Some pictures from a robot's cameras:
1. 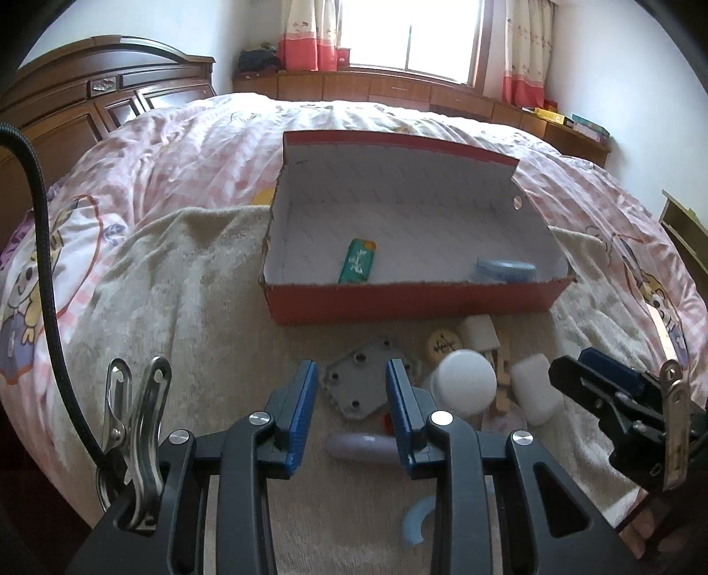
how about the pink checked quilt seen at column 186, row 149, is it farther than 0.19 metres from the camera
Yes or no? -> yes
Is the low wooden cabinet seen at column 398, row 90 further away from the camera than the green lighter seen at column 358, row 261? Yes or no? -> yes
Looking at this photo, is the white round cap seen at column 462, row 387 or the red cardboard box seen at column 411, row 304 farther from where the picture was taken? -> the red cardboard box
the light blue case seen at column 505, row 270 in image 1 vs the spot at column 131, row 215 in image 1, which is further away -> the spot at column 131, row 215 in image 1
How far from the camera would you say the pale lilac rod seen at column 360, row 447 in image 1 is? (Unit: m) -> 0.139 metres
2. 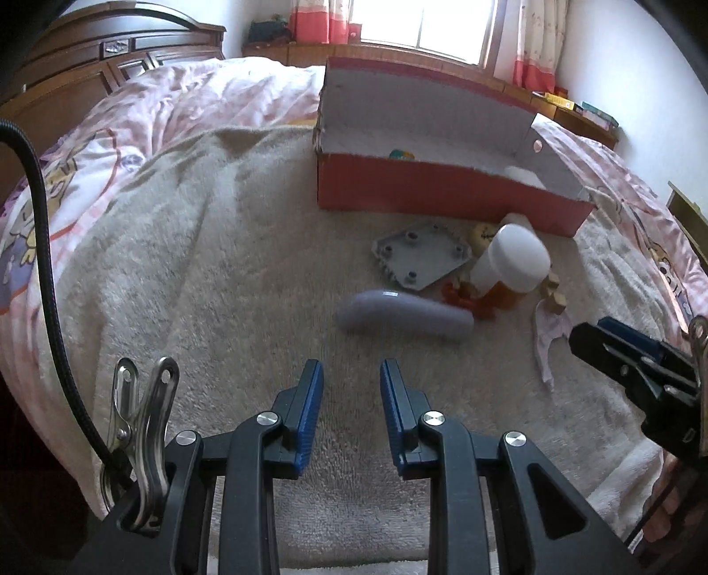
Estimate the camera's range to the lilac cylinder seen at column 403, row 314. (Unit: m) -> 0.135 metres
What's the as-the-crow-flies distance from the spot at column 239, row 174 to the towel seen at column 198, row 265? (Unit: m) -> 0.111 metres
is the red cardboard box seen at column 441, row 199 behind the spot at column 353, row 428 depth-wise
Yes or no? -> yes
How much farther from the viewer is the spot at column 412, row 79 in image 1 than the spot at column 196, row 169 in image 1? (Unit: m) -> 1.342 metres
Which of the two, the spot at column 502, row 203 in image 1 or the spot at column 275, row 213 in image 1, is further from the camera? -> the spot at column 502, row 203 in image 1
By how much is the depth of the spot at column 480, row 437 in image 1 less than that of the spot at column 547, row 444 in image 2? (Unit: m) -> 0.044 metres
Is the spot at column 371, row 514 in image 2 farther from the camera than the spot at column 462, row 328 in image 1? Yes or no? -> no
